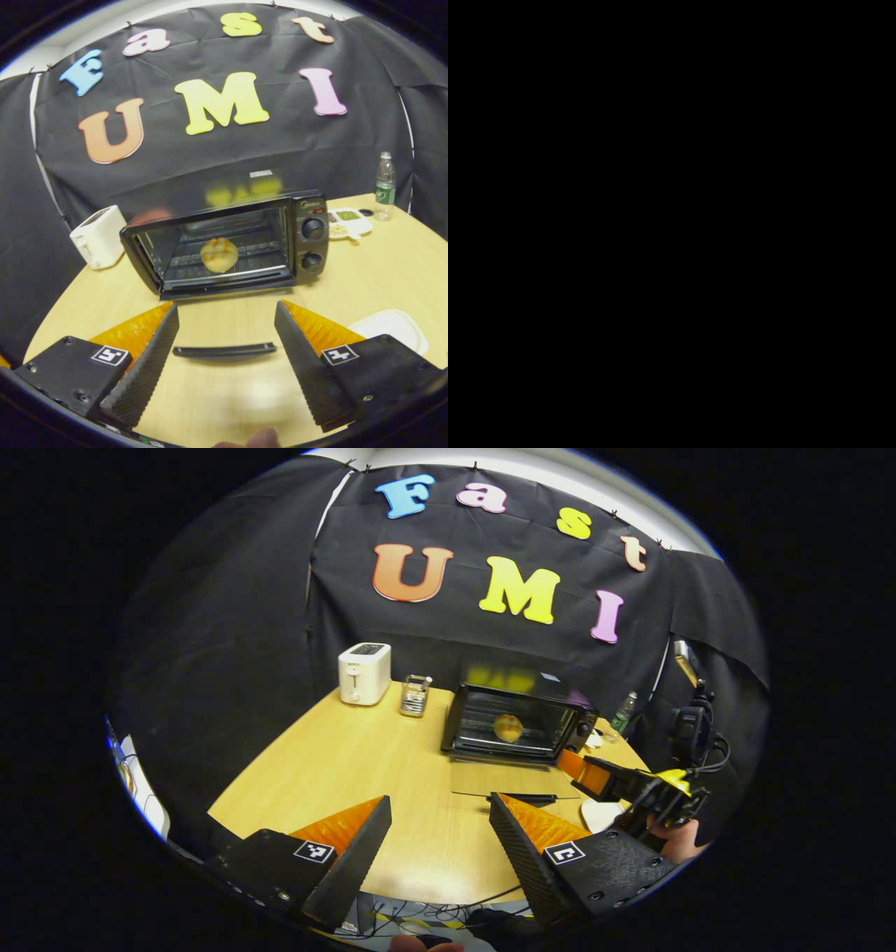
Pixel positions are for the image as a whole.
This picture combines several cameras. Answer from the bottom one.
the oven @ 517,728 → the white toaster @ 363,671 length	420 mm
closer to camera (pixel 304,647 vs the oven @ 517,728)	the oven @ 517,728
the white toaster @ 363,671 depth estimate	551 mm
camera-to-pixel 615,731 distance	604 mm
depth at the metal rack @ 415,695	604 mm
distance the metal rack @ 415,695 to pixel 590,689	806 mm
